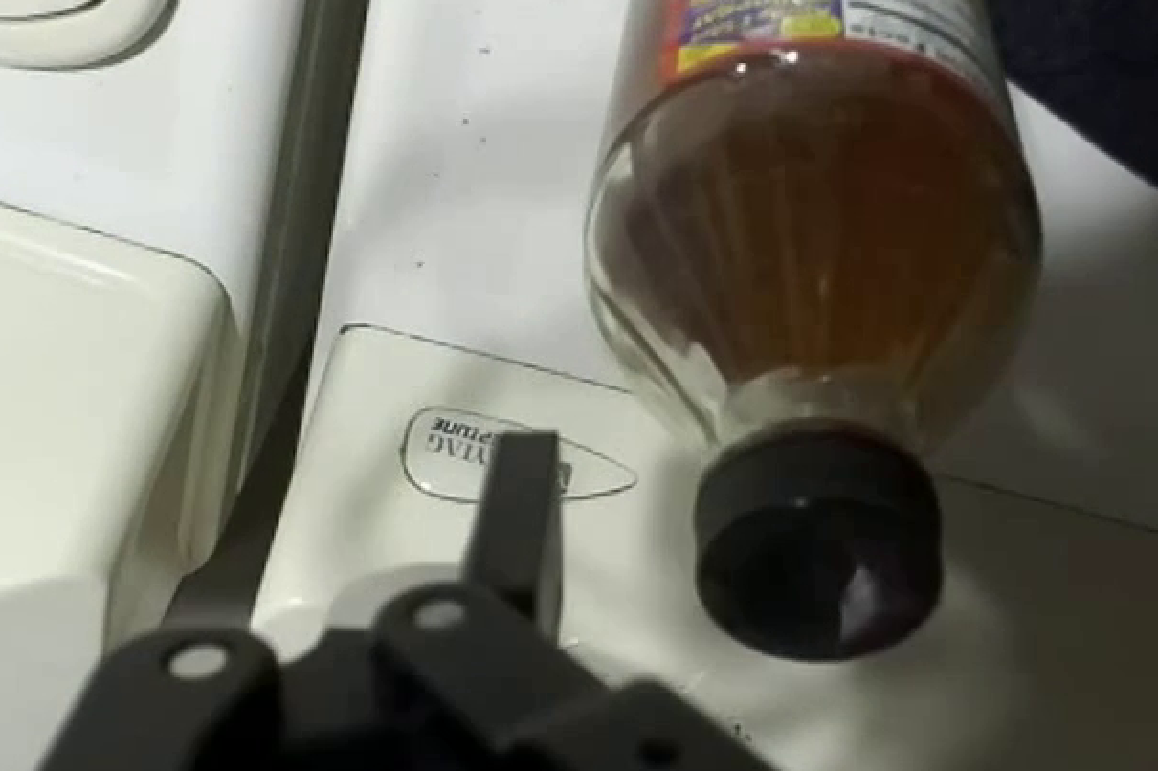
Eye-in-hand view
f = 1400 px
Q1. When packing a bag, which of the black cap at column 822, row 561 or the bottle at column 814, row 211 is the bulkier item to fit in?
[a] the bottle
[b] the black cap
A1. a

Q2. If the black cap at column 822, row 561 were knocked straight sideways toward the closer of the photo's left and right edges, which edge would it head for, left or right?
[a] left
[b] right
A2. b

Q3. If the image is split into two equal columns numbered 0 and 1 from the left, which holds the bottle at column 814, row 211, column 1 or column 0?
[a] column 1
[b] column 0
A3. a

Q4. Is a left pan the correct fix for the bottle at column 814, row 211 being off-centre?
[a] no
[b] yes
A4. a

